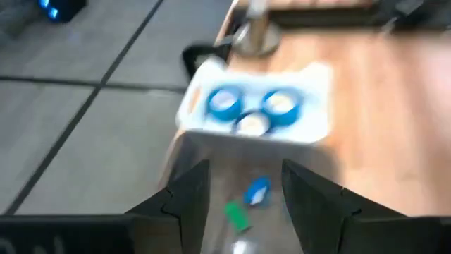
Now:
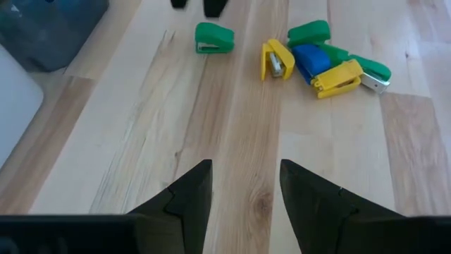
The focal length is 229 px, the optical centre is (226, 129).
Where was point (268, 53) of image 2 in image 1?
out of view
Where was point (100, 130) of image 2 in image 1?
out of view
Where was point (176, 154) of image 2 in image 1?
out of view
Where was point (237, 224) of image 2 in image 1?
out of view
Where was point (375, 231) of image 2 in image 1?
on the gripper
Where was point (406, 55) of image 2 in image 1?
out of view
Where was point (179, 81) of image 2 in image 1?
out of view
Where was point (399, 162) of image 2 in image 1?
out of view
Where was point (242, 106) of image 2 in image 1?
out of view
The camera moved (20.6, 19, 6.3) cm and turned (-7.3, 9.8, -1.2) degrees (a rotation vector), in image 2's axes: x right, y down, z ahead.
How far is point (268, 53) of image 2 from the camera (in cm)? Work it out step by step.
Same point in image 1: out of view, so can't triangulate
Depth by eye ≈ 21.3 cm
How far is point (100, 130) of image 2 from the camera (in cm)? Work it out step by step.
Same point in image 1: out of view, so can't triangulate
Depth by eye ≈ 19.3 cm
